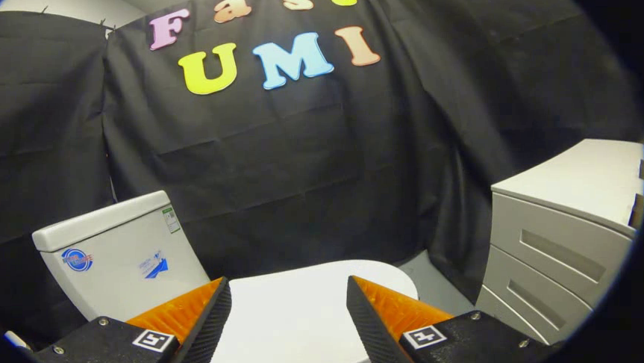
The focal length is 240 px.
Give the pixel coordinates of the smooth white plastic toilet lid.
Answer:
(293, 329)

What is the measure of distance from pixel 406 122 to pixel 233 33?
1.150m

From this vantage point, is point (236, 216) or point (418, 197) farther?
point (418, 197)

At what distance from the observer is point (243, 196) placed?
43.92 inches

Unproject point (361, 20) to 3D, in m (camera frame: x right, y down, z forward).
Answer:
(0.276, -1.096, 1.151)

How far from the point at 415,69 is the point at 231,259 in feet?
4.739

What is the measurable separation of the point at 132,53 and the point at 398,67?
1.588 metres

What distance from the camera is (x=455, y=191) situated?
1085mm

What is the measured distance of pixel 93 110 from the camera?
31.60 inches

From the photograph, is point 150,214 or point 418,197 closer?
point 150,214

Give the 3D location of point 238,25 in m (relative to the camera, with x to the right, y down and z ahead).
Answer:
(-0.466, -1.079, 1.122)

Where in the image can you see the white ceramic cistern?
[121, 258]

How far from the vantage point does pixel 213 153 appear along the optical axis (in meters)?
1.089

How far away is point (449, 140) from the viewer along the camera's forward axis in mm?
1075

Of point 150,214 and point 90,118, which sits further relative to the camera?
point 90,118

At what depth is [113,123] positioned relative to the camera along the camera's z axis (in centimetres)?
89.7

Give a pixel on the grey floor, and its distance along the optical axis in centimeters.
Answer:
(441, 281), 94.6 centimeters

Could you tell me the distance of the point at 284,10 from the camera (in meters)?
1.136

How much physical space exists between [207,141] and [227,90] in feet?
1.082

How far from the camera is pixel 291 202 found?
3.769 feet
